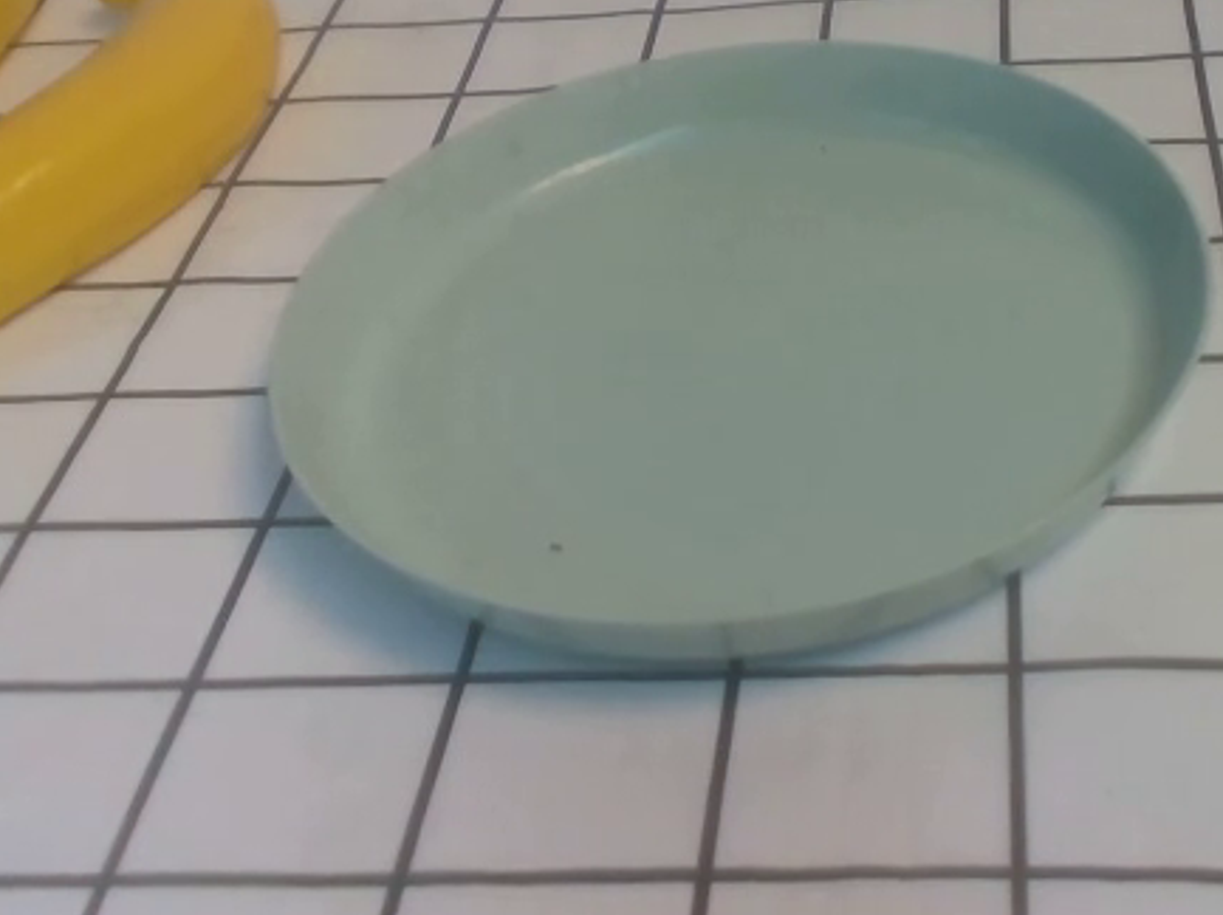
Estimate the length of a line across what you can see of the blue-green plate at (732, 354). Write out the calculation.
True span ≈ 18.6 cm
Opposite edges: (280, 434), (1203, 271)
Apparent span = √((1203 − 280)² + (434 − 271)²) = 937 px
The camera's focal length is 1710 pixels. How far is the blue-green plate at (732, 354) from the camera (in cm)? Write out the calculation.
Distance = focal length × true span ÷ apparent span = 1710 × 18.6 ÷ 937 = 33.9 cm
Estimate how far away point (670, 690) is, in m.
0.30
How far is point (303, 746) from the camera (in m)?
0.30
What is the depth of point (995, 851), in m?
0.27
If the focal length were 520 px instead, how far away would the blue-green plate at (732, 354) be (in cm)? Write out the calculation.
Distance = focal length × true span ÷ apparent span = 520 × 18.6 ÷ 937 = 10.3 cm
